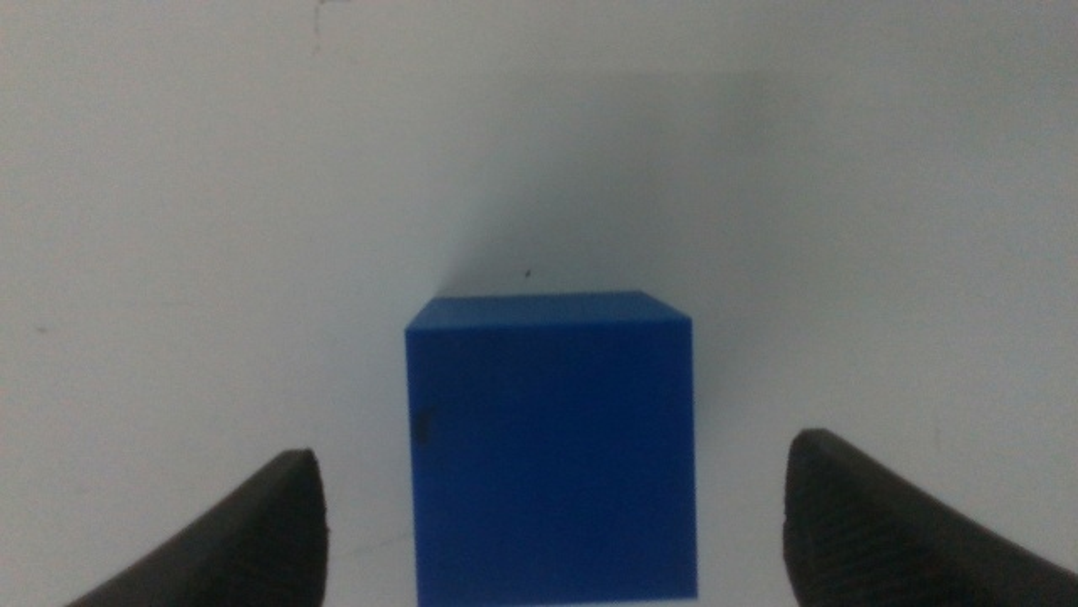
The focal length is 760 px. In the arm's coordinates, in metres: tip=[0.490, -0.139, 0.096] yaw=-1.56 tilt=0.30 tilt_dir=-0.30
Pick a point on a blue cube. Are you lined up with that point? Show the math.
Blue cube: at (551, 373)
Where the gripper would land: (553, 471)
Gap right in the picture ≈ 0.000 m
Gap up in the picture ≈ 0.018 m
Picture right, in the arm's axes = (cos(yaw), sin(yaw)) = (cos(-1.56), sin(-1.56)) = (0.011, -1.000)
Picture up, in the arm's axes = (-sin(yaw), cos(yaw)) = (1.000, 0.011)
Move = gap right × picture right + gap up × picture up = 0.000 × (0.011, -1.000) + 0.018 × (1.000, 0.011) = (0.018, 0.000) m
New position = tip + move = (0.490, -0.139) + (0.018, 0.000) = (0.508, -0.139) m
Distance to move = √(0.018² + 0.000²) = 0.018 m
Lined up (within 0.02 m)? 0.018 < 0.02, so yes
